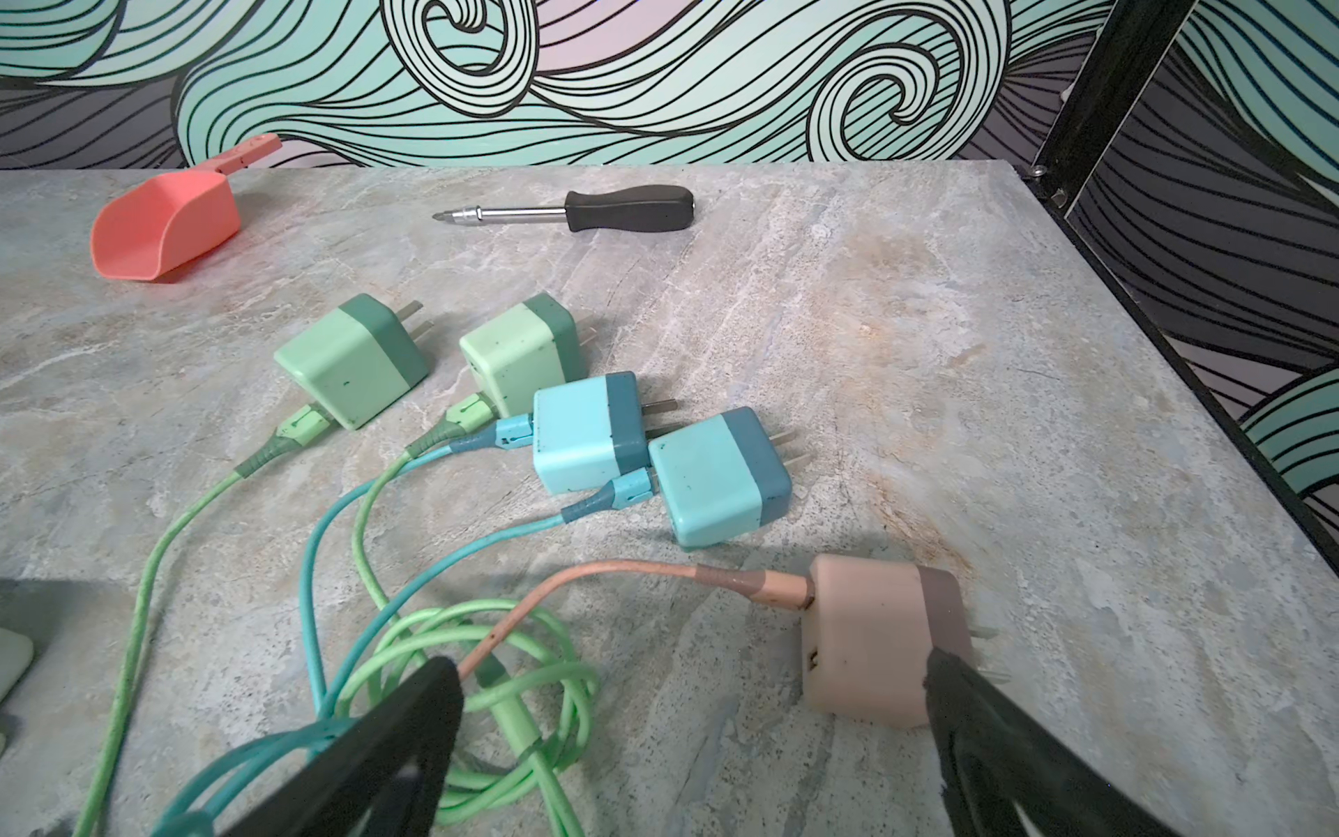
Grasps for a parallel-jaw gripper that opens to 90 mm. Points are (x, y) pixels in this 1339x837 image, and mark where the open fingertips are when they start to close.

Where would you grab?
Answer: [[292, 449], [430, 324]]

